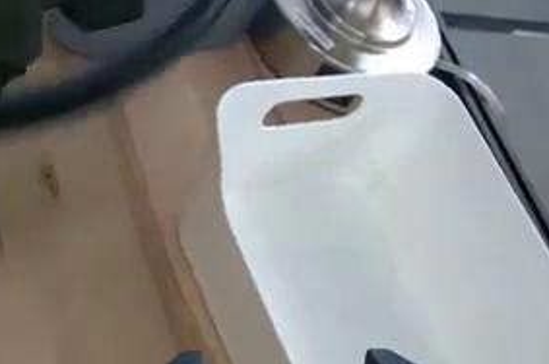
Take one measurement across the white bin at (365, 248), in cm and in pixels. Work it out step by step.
Physical size: about 15.2 cm
Edges: (230, 355), (537, 229)
Apparent size = sqrt((537 - 230)^2 + (355 - 229)^2) = 332 px
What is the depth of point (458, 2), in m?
2.164
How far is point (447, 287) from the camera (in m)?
0.334
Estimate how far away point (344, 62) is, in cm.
36.5
